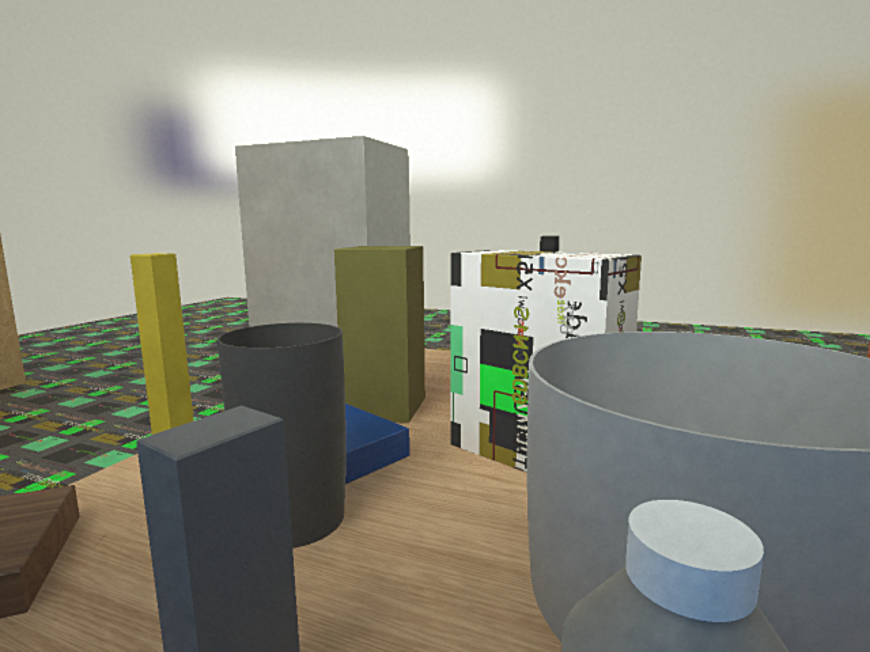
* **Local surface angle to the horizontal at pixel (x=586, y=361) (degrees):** 90
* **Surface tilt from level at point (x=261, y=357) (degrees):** 90
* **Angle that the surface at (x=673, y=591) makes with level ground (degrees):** 90
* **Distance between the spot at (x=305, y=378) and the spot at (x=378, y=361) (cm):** 22
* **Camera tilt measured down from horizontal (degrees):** 11
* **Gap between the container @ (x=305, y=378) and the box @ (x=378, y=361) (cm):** 14
